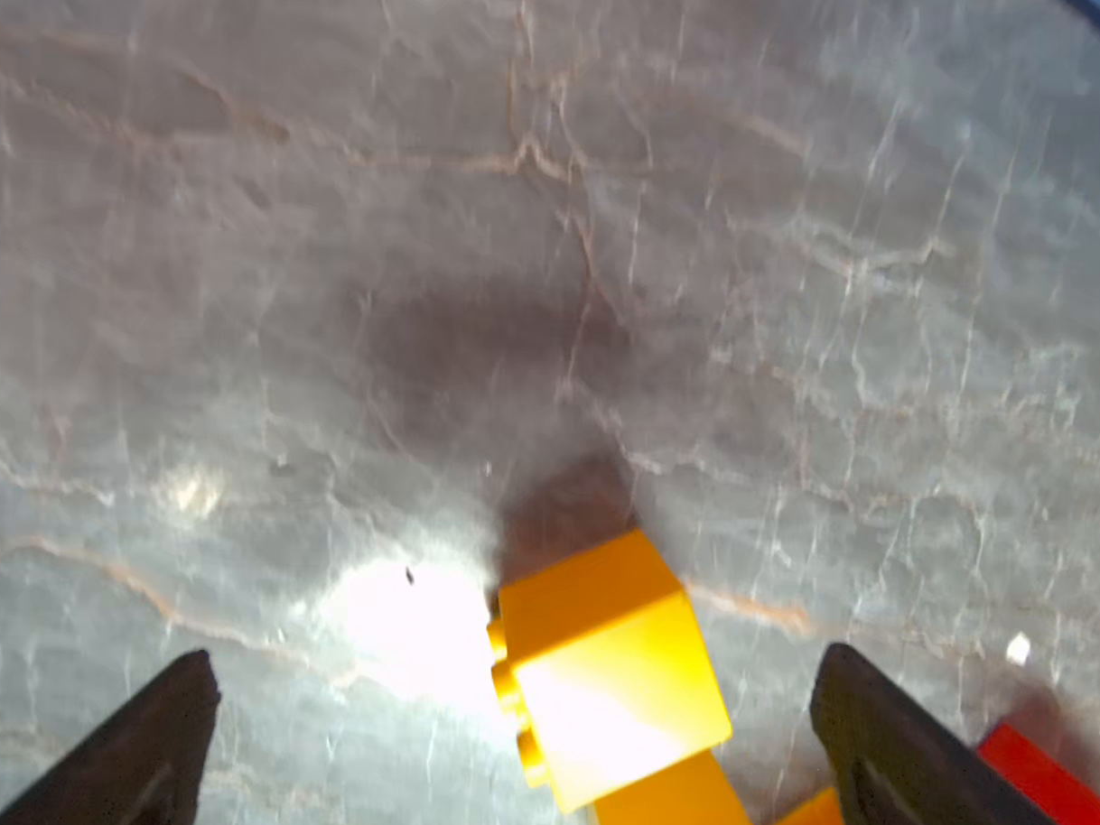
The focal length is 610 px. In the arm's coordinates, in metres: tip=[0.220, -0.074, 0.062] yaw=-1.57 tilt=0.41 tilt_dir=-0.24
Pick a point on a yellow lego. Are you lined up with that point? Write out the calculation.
Yellow lego: at (611, 671)
Going straight down, the gripper lands at: (484, 540)
Error right in the image ≈ 0.023 m
Error up in the image ≈ -0.014 m
Image right, in the arm's axes = (cos(yaw), sin(yaw)) = (cos(-1.57), sin(-1.57)) = (0.001, -1.000)
Image up, in the arm's axes = (-sin(yaw), cos(yaw)) = (1.000, 0.001)
Move = error right × image right + error up × image up = 0.023 × (0.001, -1.000) + (-0.014) × (1.000, 0.001) = (-0.014, -0.023) m
Goal = tip + move = (0.220, -0.074) + (-0.014, -0.023) = (0.206, -0.097) m
Length of the move = √((-0.014)² + (-0.023)²) = 0.027 m
Lined up (within 0.02 m)? 0.027 ≥ 0.02, so no
